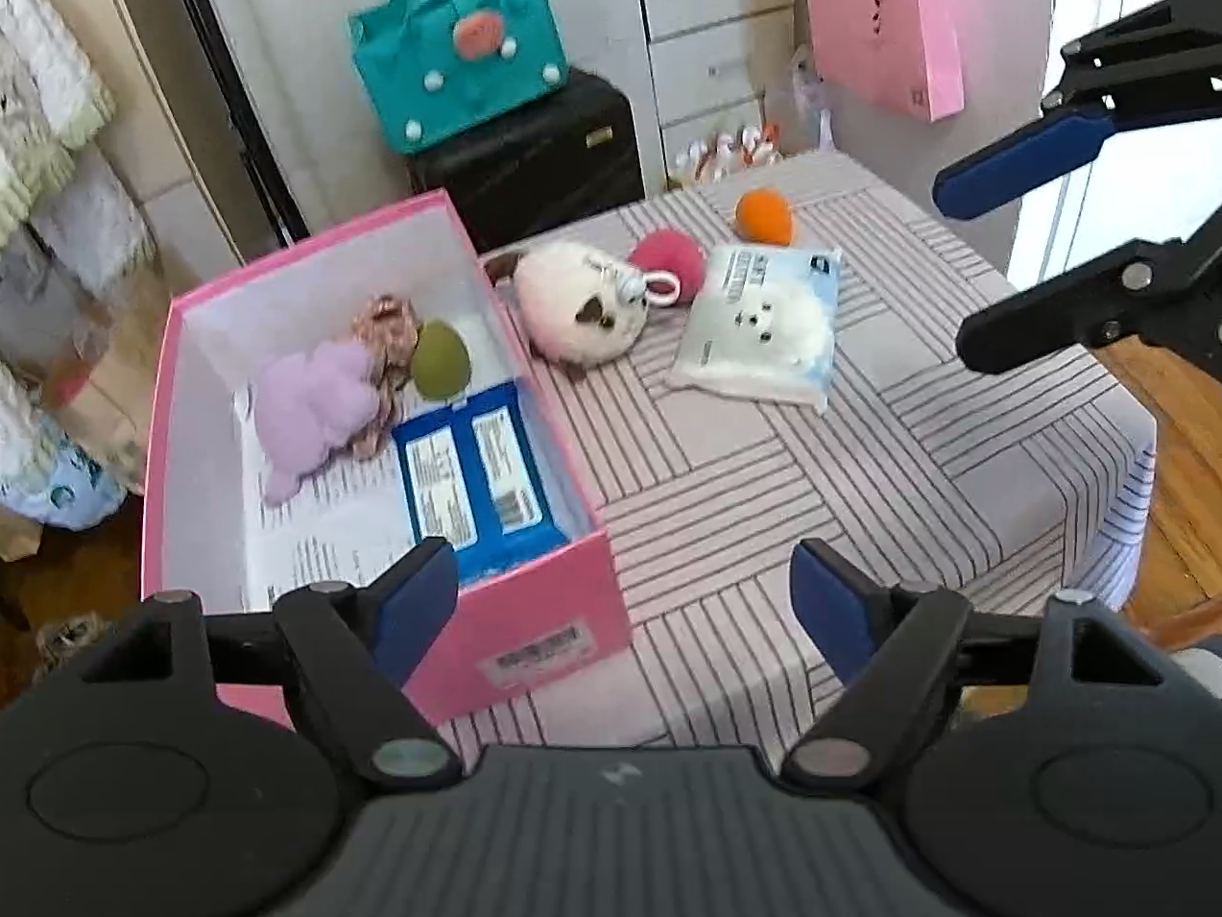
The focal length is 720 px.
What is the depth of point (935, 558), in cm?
32.3
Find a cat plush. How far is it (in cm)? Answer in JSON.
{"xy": [579, 311], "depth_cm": 41.3}
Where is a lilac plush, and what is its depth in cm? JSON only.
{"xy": [314, 405], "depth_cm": 38.3}
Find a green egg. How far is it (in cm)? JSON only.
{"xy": [439, 359], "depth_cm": 42.7}
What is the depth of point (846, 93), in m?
1.20
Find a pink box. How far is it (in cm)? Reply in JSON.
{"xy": [536, 617], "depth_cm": 25.9}
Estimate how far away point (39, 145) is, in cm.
72.6
